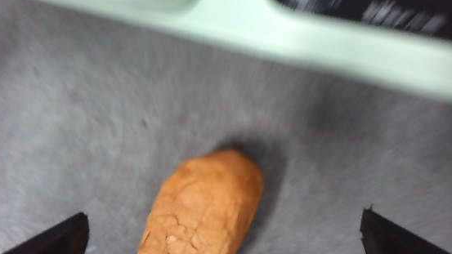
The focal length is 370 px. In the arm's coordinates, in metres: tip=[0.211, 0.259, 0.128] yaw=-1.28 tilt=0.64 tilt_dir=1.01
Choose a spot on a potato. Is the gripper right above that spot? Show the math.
Potato: at (205, 205)
Going straight down, the gripper lands at: (301, 201)
Offset right in the picture ≈ -0.038 m
Offset up in the picture ≈ 0.000 m
Picture right, in the arm's axes = (cos(yaw), sin(yaw)) = (cos(-1.28), sin(-1.28)) = (0.287, -0.958)
Picture up, in the arm's axes = (-sin(yaw), cos(yaw)) = (0.958, 0.287)
Move = offset right · picture right + offset up · picture up = -0.038 · (0.287, -0.958) + 0.000 · (0.958, 0.287) = (-0.011, 0.036) m
Goal = tip + move = (0.211, 0.259) + (-0.011, 0.036) = (0.200, 0.295) m
Distance to move = √((-0.011)² + 0.036²) = 0.038 m
Lined up (within 0.02 m)? 0.038 ≥ 0.02, so no
